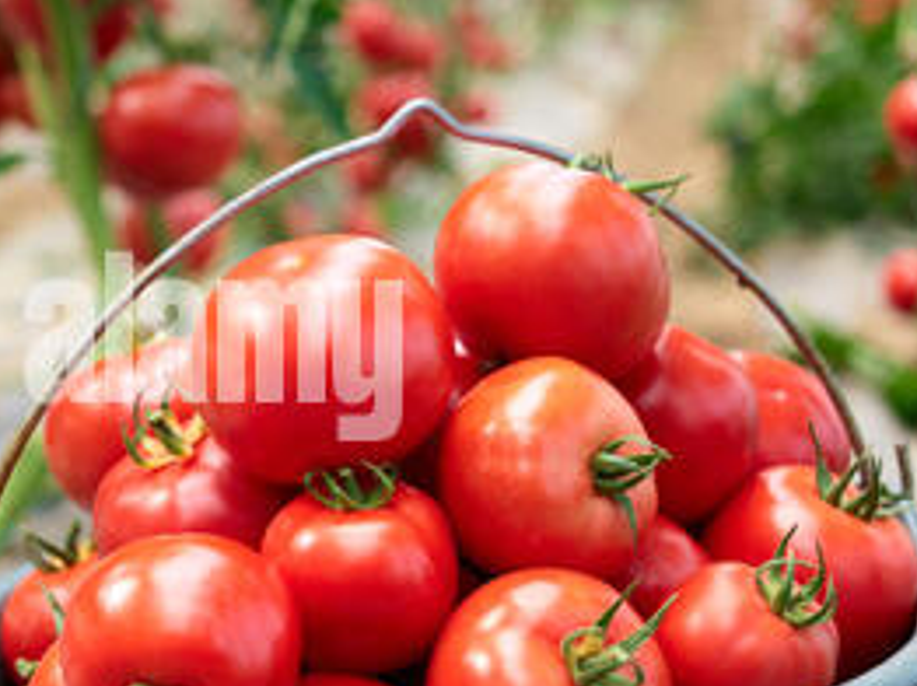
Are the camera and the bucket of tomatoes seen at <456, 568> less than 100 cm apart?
yes
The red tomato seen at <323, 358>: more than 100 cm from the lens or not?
no
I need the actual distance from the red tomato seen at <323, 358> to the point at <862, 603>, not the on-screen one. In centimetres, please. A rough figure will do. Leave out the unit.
19
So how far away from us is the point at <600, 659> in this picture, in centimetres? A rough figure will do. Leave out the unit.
62
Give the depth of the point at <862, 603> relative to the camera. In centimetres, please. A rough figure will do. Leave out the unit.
69
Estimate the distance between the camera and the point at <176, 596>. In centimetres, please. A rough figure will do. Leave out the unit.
63
